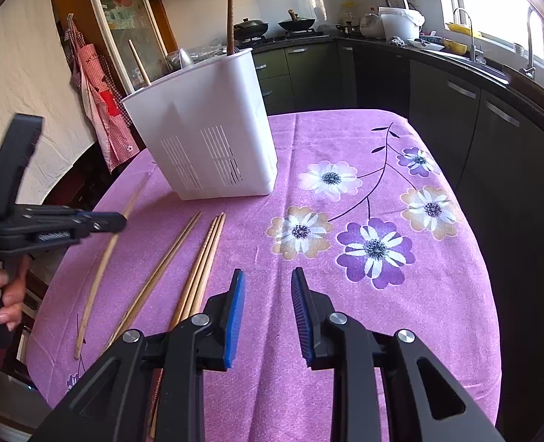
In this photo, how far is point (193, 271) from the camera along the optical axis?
210 mm

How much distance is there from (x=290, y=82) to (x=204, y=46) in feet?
3.032

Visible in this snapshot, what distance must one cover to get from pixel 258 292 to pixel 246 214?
0.310 ft

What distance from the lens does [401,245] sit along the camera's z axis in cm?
18.3

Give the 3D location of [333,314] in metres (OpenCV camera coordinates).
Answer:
(0.025, 0.037, 0.083)

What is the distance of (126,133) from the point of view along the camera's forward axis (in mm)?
1015

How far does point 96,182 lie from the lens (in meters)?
1.613

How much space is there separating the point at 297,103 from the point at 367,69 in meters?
0.703

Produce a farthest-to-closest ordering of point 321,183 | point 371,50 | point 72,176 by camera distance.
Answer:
1. point 72,176
2. point 371,50
3. point 321,183

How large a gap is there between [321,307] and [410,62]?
105.4 centimetres

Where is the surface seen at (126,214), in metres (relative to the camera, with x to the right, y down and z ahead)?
(-0.234, -0.010, 0.313)

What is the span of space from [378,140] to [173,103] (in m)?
0.277

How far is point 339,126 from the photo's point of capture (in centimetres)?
34.9

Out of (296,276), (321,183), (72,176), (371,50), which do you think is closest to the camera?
(296,276)

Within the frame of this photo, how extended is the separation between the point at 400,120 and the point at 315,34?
173.0 centimetres

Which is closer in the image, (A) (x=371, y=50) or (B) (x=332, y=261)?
(B) (x=332, y=261)

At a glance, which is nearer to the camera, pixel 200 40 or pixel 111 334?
pixel 111 334

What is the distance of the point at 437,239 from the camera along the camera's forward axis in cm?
17.5

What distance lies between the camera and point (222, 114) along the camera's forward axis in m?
0.188

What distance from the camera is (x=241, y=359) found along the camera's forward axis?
148 mm

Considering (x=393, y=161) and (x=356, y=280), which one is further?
(x=393, y=161)

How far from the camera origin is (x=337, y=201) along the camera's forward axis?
235mm

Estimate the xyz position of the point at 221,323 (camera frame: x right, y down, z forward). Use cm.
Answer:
(-1.8, 3.8, 7.7)
